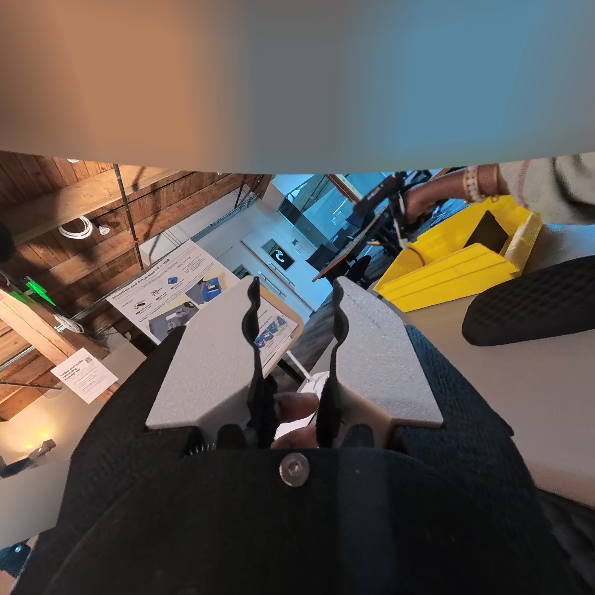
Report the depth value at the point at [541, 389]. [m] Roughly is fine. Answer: 0.27 meters, roughly.
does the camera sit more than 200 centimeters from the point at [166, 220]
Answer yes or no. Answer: Yes
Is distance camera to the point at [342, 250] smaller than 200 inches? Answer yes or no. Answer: Yes
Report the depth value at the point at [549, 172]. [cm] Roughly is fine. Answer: Estimated at 29 centimeters.
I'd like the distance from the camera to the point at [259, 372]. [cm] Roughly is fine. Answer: It's about 7 centimeters away.
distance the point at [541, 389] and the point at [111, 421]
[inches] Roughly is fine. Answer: About 15 inches apart.
